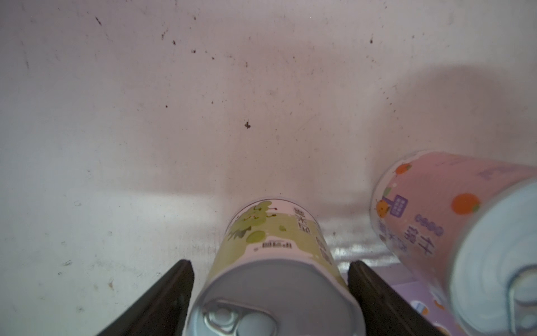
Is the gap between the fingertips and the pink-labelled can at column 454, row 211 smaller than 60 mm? no
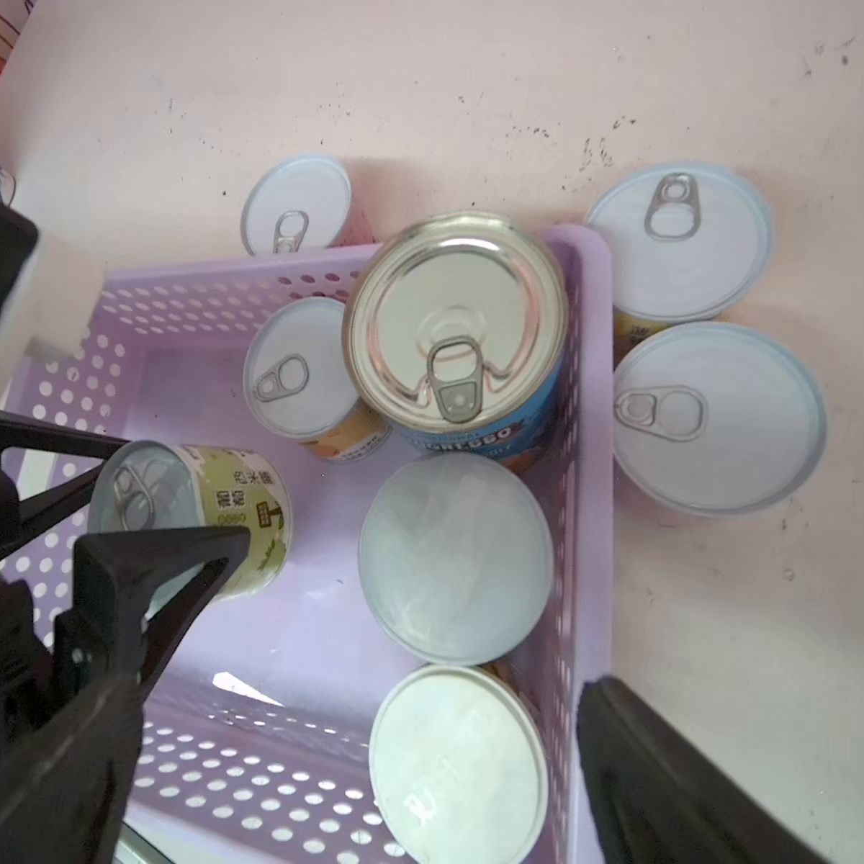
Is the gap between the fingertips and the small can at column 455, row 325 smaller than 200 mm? yes
